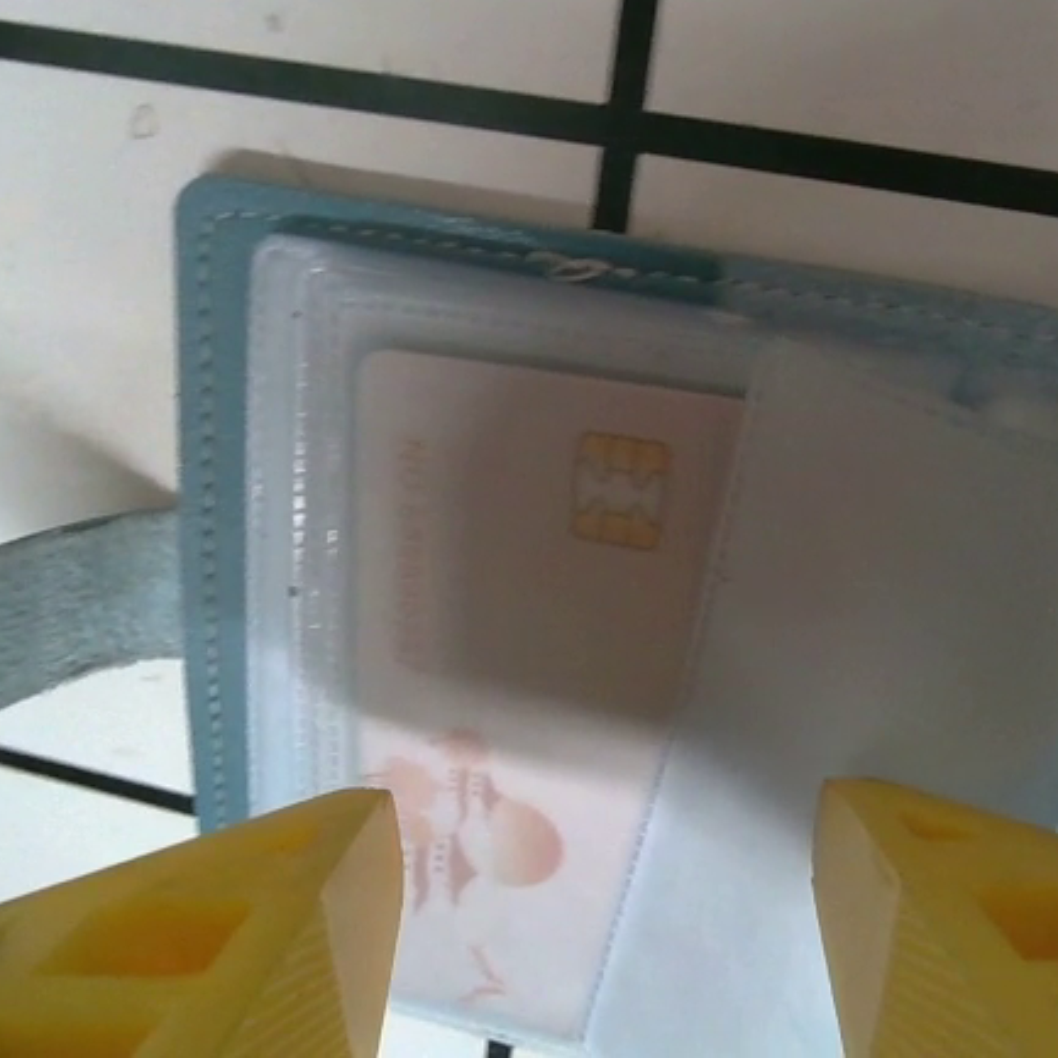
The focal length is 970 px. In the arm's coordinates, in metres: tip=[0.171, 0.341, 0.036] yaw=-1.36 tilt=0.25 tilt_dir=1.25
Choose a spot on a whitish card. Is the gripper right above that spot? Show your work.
Whitish card: pixel (514, 594)
Going straight down, the gripper lands at: (630, 761)
Offset right in the image ≈ -0.012 m
Offset up in the image ≈ 0.019 m
Image right, in the arm's axes = (cos(yaw), sin(yaw)) = (cos(-1.36), sin(-1.36)) = (0.209, -0.978)
Image up, in the arm's axes = (-sin(yaw), cos(yaw)) = (0.978, 0.209)
Move = offset right * image right + offset up * image up = -0.012 * (0.209, -0.978) + 0.019 * (0.978, 0.209) = (0.016, 0.016) m
New position = tip + move = (0.171, 0.341) + (0.016, 0.016) = (0.187, 0.357) m
Length of the move = sqrt(0.016^2 + 0.016^2) = 0.023 m
Lined up (within 0.02 m)? 0.023 >= 0.02, so no
